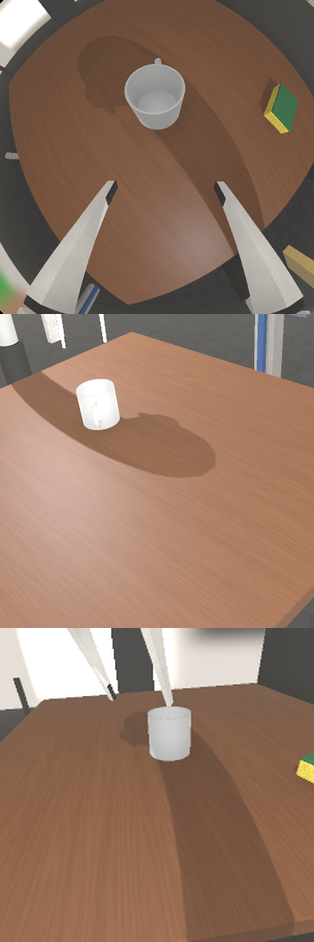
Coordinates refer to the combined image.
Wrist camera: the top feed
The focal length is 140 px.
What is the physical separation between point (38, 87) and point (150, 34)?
374 millimetres

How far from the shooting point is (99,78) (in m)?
0.27

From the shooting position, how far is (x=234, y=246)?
238 mm

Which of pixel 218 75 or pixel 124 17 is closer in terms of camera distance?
pixel 218 75

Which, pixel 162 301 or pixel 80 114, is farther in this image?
pixel 162 301

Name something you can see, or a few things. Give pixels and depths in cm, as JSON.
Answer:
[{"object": "mug", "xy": [155, 95], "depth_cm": 25.9}, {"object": "sponge", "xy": [281, 109], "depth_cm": 20.8}]

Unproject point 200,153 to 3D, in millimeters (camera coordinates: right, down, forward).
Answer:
(82, -5, 252)

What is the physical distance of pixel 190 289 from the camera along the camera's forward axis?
1104 mm

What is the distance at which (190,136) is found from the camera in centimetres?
25.5

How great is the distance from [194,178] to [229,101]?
7.04 inches

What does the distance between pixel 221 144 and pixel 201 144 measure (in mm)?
41

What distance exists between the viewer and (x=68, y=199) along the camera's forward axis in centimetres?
26.7

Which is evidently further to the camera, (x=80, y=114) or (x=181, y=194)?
(x=80, y=114)

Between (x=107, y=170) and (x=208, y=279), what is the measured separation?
1764mm

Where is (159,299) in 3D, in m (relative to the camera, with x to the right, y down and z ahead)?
(-0.009, 1.818, 1.119)

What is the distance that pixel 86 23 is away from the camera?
0.964 feet

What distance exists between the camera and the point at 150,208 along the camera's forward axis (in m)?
0.25

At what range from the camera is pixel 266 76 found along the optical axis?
0.812ft
